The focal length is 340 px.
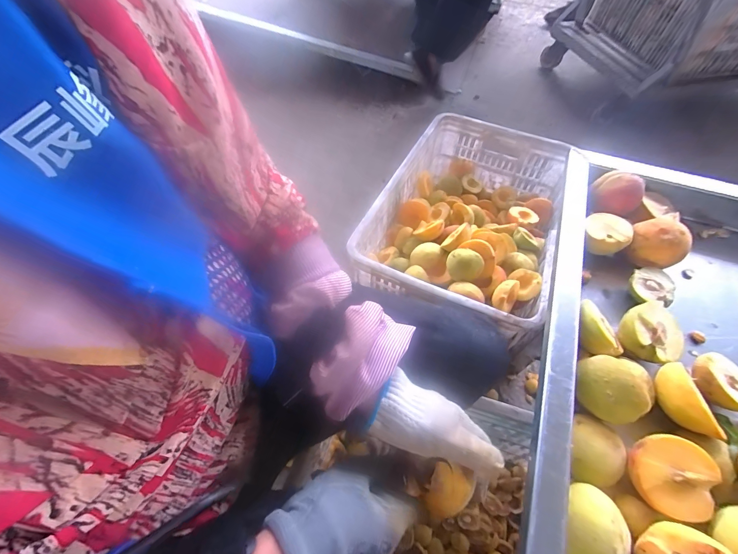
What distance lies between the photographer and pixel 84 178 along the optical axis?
13.9cm

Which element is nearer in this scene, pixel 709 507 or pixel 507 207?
pixel 709 507

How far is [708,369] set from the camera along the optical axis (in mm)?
331

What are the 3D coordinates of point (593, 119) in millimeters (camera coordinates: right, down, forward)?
(890, -623, 1335)

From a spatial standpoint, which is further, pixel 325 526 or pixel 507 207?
pixel 507 207

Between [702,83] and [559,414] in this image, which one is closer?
[559,414]

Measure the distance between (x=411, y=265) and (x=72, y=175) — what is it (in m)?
0.556

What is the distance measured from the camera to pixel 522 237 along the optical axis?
0.662 meters

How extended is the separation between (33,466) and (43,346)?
0.062 metres

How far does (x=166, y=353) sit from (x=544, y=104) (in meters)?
1.839

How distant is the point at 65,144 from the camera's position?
12.8cm

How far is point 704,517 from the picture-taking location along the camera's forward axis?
267 mm

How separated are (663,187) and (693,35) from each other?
3.684 feet

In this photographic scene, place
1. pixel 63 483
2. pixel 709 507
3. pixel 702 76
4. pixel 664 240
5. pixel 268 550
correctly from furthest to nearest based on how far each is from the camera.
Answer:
pixel 702 76
pixel 664 240
pixel 709 507
pixel 268 550
pixel 63 483

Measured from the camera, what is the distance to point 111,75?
140mm

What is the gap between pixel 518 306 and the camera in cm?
59.1

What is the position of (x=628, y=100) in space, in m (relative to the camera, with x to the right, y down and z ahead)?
(0.938, -0.636, 1.216)

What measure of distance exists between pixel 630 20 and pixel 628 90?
28.6cm

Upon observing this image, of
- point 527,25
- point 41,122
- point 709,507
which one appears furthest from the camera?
point 527,25

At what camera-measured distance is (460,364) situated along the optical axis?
0.339 meters

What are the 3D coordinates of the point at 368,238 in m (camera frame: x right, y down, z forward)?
(0.000, -0.075, 0.657)

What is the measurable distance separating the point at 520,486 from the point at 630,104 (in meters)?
1.327

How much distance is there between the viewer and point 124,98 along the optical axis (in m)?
0.147
